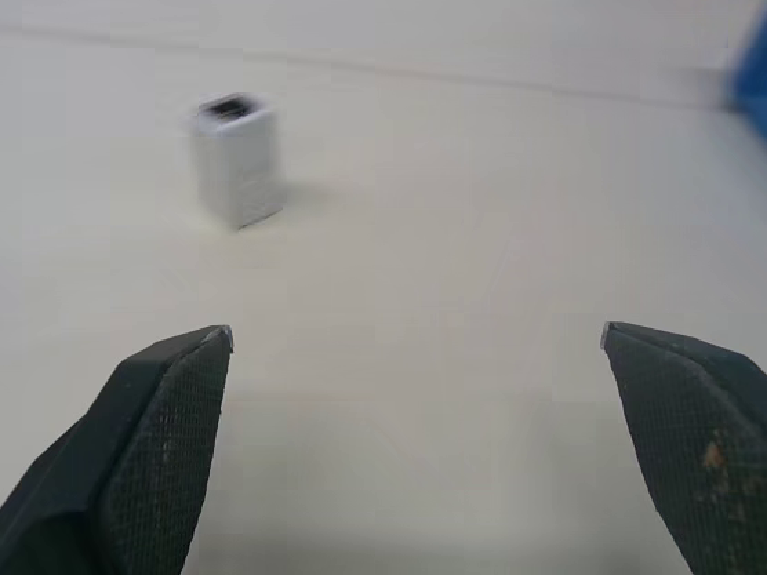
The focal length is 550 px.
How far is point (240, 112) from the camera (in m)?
0.156
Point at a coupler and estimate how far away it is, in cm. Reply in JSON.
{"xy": [237, 160], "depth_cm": 15.7}
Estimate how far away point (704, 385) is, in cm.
7.2
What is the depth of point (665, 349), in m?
0.082
